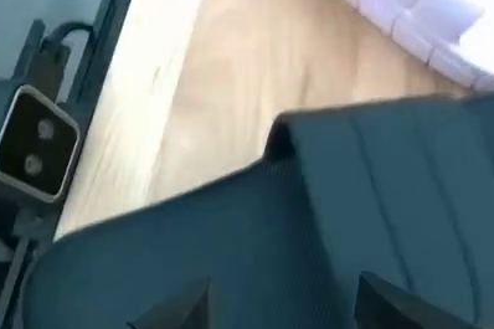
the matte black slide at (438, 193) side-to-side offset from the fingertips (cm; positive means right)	6
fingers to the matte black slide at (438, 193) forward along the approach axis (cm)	4
